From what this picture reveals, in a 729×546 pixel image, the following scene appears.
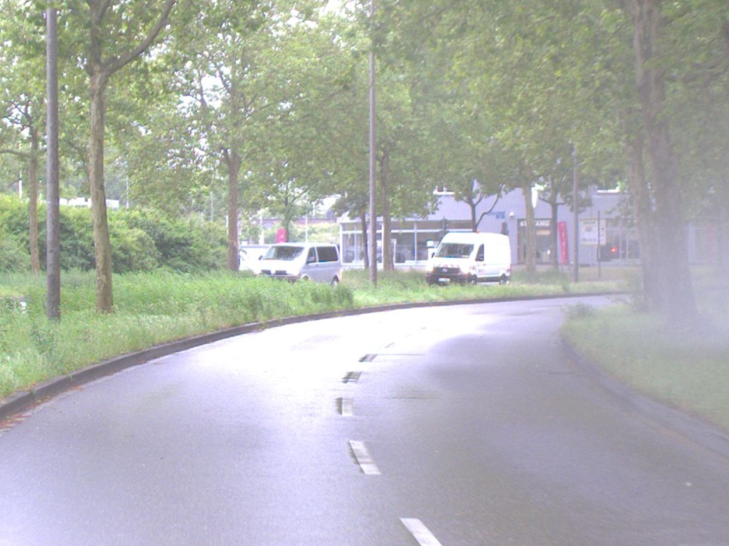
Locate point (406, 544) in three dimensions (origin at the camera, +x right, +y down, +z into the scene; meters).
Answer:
(0.22, 1.44, 13.02)

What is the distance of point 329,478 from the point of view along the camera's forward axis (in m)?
16.7

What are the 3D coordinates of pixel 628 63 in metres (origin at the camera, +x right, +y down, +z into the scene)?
(5.26, -4.15, 48.75)

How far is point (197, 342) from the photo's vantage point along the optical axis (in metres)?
37.4

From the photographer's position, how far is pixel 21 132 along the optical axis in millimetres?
78613

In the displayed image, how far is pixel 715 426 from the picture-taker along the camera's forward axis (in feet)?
68.5

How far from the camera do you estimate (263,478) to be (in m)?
16.6

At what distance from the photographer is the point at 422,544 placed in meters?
13.1

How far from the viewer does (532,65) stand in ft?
174

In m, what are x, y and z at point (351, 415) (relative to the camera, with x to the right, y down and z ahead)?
(-0.12, 1.31, 22.33)

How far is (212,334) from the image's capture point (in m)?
39.5

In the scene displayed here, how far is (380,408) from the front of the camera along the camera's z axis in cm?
2378

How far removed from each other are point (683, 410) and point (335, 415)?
3.36 m
